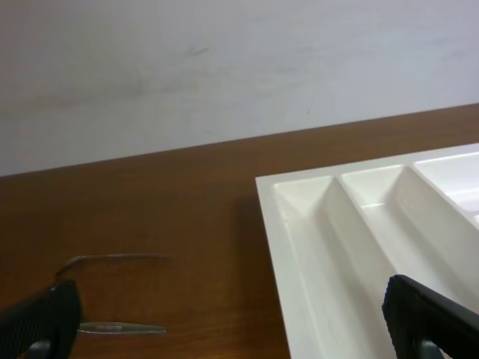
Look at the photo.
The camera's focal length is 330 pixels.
Relative to the end effector, the tray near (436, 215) falls on the right.
The tray appears at a camera distance of 31.3 centimetres.
